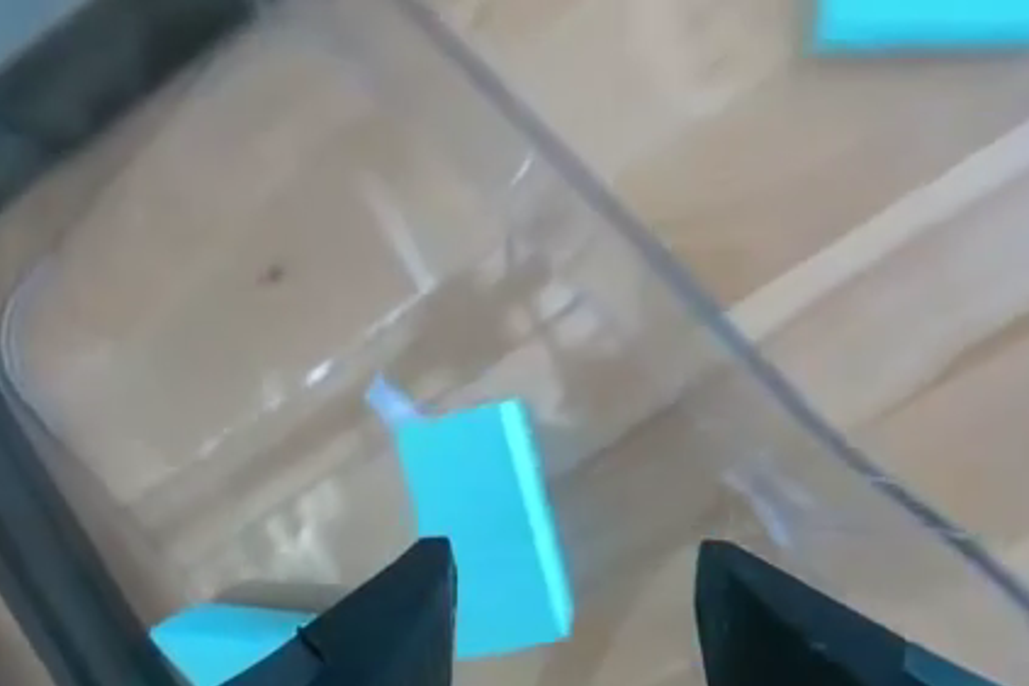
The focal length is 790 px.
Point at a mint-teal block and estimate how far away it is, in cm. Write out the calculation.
Pixel: (473, 465)
Endpoints: (458, 413), (517, 649)
Apparent size = √((517 − 458)² + (649 − 413)²) = 243 px
Real size ≈ 6.2 cm
Distance = focal length × real size / apparent size = 790 × 6.2 / 243 = 20.2 cm
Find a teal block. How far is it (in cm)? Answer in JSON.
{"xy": [217, 636], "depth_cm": 21.2}
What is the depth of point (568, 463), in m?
0.224
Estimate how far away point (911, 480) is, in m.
0.210
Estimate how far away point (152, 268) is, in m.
0.241
